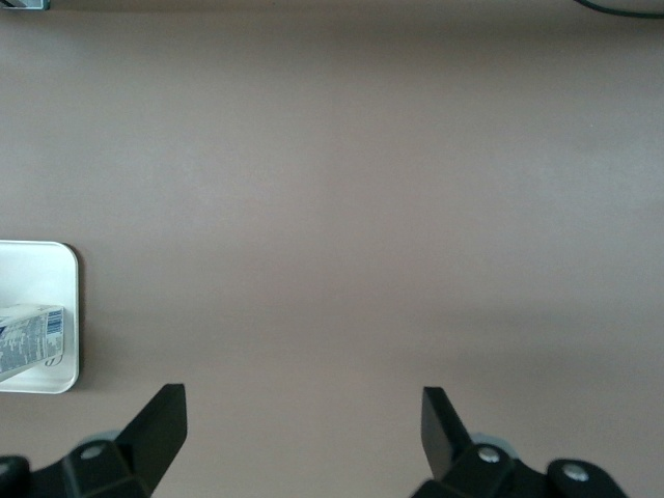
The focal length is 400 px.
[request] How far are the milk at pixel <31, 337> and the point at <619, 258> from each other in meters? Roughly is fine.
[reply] approximately 0.79 m
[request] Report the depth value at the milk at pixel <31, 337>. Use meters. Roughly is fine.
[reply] approximately 0.52 m
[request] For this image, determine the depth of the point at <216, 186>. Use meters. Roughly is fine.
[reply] approximately 0.56 m
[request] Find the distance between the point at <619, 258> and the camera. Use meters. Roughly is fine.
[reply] approximately 0.53 m
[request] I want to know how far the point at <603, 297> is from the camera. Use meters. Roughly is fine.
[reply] approximately 0.54 m
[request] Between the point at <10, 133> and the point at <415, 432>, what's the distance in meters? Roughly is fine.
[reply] approximately 0.71 m
